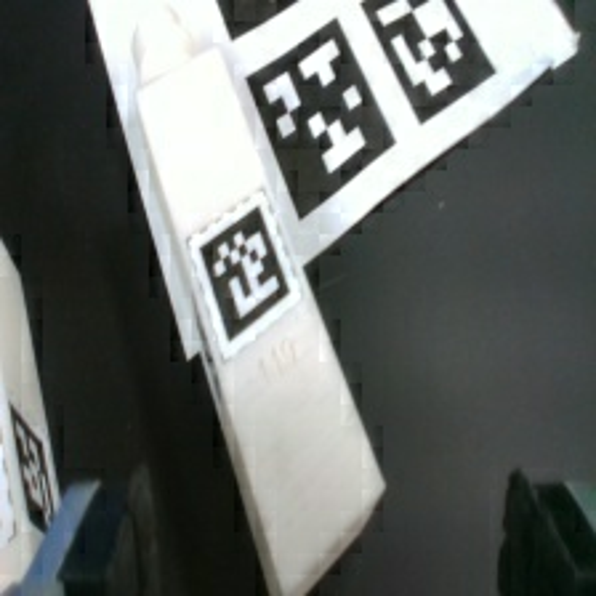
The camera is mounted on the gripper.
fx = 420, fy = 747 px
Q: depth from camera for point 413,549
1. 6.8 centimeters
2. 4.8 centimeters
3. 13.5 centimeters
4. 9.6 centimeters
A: 3.
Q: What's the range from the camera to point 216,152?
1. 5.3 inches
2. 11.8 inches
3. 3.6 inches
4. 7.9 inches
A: 1.
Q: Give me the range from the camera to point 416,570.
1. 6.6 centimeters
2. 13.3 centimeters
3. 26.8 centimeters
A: 2.
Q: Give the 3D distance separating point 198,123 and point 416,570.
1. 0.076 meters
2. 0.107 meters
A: 2.
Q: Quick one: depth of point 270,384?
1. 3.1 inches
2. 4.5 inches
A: 2.
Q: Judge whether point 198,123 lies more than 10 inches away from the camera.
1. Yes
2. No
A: 2.
